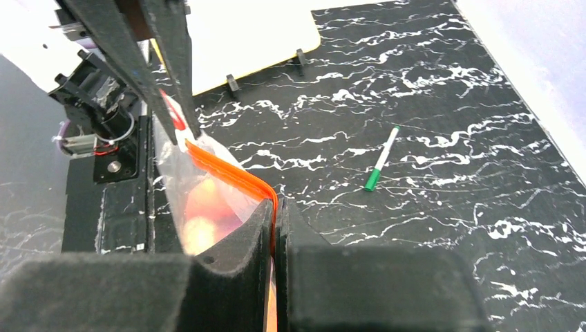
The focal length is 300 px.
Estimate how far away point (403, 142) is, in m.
0.527
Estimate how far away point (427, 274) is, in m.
0.032
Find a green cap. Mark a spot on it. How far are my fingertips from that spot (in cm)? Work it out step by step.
Where the fingertips would meet: at (276, 203), depth: about 14.9 cm
Green cap: at (371, 183), depth: about 48.1 cm
Ahead = object depth - fingertip depth = 48.1 - 14.9 = 33.2 cm
Right of the fingertips: about 13.3 cm
Down from the fingertips: about 0.6 cm
Straight-line distance = sqrt(ahead^2 + right^2 + down^2) = sqrt(33.2^2 + 13.3^2 + 0.6^2) = 35.8 cm
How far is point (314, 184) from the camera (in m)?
0.487
